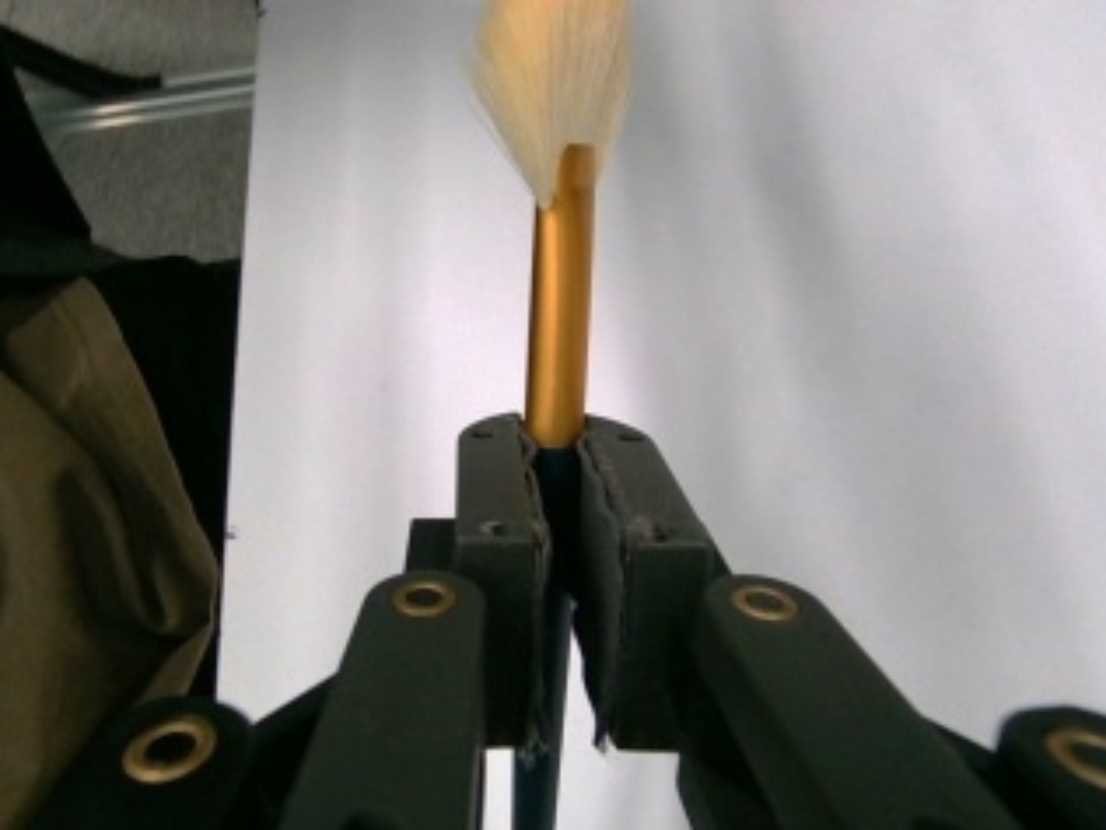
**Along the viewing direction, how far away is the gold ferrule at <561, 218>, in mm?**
I'd say 89 millimeters.

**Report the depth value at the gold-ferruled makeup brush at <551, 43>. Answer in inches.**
Roughly 3.3 inches from the viewpoint.

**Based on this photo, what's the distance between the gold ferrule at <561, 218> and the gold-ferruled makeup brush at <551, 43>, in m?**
Just about 0.019 meters.

